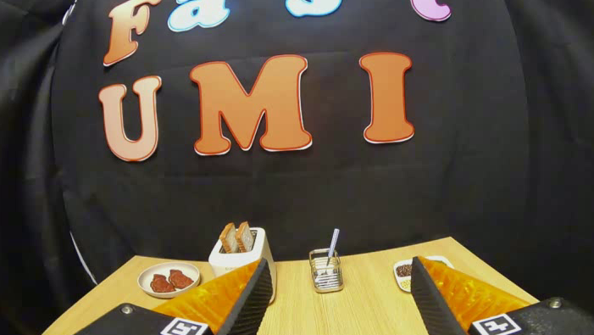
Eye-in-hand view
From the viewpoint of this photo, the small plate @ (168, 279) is 70 centimetres away.
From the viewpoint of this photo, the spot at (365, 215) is 81 centimetres away.
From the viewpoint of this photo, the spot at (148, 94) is 81 centimetres away.
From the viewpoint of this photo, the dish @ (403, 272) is 62 centimetres away.
